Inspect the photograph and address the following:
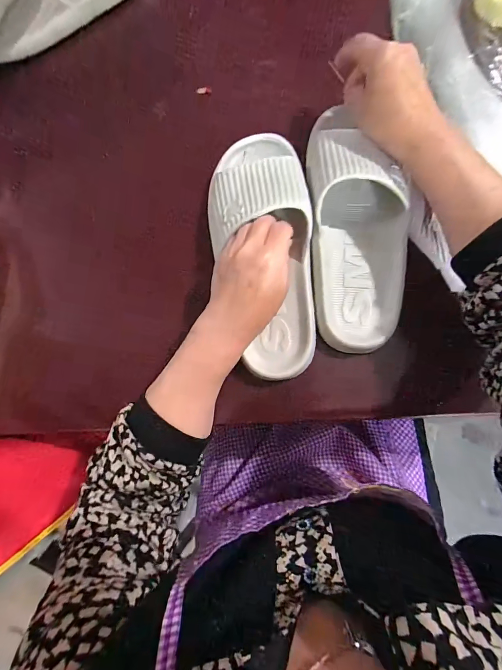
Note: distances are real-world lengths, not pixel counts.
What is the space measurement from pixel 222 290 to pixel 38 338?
290 mm

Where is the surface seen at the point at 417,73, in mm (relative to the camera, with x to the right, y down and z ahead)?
(146, -230, 296)

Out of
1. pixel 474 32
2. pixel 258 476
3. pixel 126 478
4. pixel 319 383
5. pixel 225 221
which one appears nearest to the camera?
pixel 126 478

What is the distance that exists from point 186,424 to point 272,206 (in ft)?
0.737

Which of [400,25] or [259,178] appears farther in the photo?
[400,25]

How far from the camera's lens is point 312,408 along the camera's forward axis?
1.995ft

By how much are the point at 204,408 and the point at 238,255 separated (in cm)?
15.4

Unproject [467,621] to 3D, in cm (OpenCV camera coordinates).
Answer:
(10.9, 14.4, 16.9)

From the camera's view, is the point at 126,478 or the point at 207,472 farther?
the point at 207,472

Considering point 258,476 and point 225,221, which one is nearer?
point 225,221

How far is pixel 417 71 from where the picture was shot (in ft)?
0.973

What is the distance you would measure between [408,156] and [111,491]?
0.410 meters

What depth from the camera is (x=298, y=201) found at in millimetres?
320

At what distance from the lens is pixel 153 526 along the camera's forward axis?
305 millimetres

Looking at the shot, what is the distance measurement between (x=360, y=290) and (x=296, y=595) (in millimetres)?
279

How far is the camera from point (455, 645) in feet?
0.497

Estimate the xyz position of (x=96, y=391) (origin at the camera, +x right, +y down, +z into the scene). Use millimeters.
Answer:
(-236, 86, 512)

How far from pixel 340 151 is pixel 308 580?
1.250ft

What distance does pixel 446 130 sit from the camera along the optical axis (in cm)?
28.8

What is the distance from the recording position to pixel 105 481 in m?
0.309

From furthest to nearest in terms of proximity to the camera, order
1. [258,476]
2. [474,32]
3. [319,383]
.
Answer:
1. [319,383]
2. [258,476]
3. [474,32]

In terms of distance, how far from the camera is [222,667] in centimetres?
16.7

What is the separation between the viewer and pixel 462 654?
0.486ft
